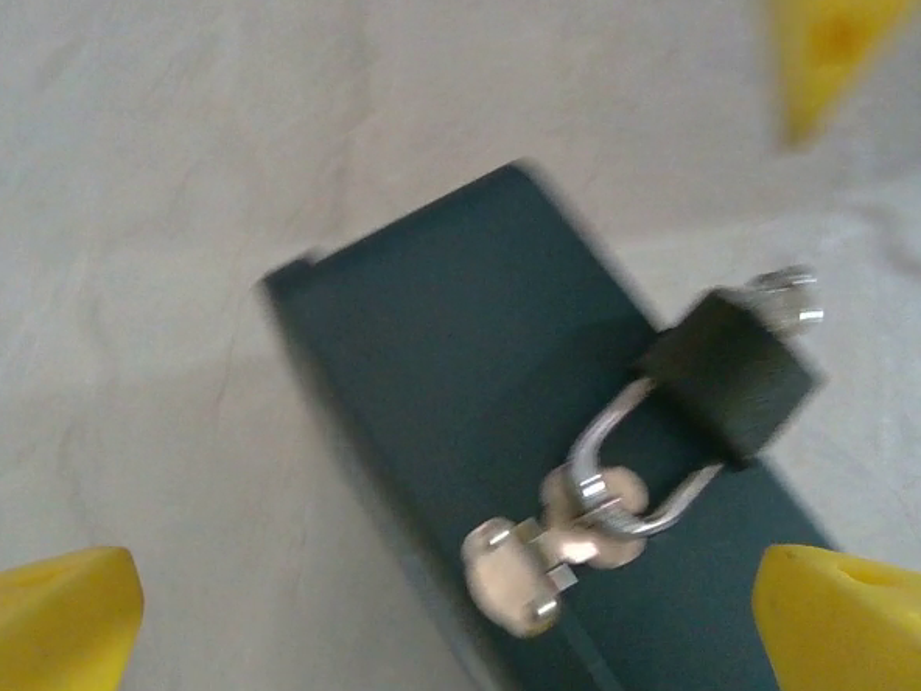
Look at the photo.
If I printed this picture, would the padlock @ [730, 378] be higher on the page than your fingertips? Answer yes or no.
Yes.
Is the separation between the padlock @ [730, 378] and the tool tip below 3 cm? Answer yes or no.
No.
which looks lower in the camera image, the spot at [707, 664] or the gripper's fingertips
The spot at [707, 664].
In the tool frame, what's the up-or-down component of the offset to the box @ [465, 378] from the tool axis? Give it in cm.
0.7 cm up.
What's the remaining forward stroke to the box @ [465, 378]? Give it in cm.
5.0 cm.
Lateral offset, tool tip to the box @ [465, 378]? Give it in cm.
0.5 cm right.
